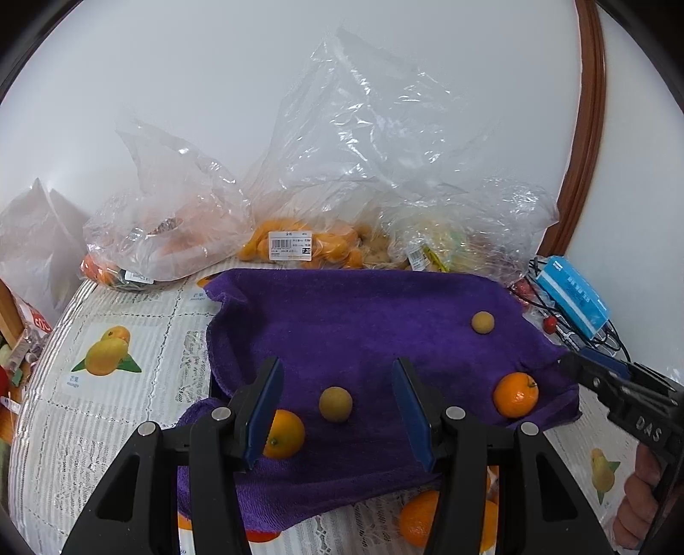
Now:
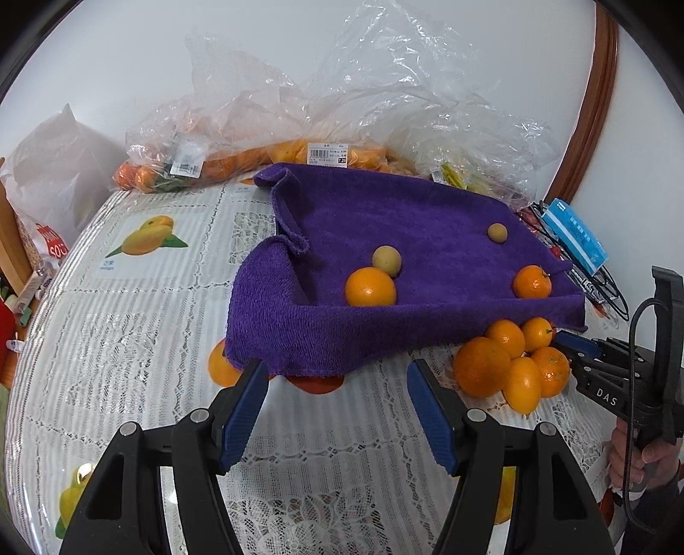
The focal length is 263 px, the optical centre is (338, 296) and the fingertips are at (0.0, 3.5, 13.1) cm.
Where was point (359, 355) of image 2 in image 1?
[297, 517]
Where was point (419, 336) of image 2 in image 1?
[361, 497]
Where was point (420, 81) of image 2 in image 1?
[372, 171]
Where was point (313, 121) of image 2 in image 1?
[266, 214]
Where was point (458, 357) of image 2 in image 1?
[406, 510]
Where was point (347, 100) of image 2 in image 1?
[298, 190]
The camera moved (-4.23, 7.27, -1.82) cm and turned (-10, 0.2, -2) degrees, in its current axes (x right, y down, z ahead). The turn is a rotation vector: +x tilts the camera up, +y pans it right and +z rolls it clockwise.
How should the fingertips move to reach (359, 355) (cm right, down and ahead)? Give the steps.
Match in image 1: (297, 517)
Lens distortion: too large to triangulate
Estimated depth ≈ 14.5 cm
Right of the camera = (x − centre x) × depth ÷ focal length = (359 − 338) × 14.5 ÷ 263 = 1.2 cm
Down from the camera = (y − centre y) × depth ÷ focal length = (355 − 296) × 14.5 ÷ 263 = 3.3 cm
Offset = (right, down, depth) − fingertips = (1.2, 3.3, 14.5) − (0.0, 3.5, 13.1) = (1.2, -0.2, 1.4) cm
Is that point where the fingertips would close? maybe
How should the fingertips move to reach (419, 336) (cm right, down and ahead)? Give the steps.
Match in image 1: (361, 497)
Lens distortion: too large to triangulate
Estimated depth ≈ 15.7 cm
Right of the camera ≈ 5.1 cm
Down from the camera ≈ 2.5 cm
Offset = (right, down, depth) − fingertips = (5.1, 2.5, 15.7) − (0.0, 3.5, 13.1) = (5.1, -1.0, 2.6) cm
Is that point where the fingertips would close? no
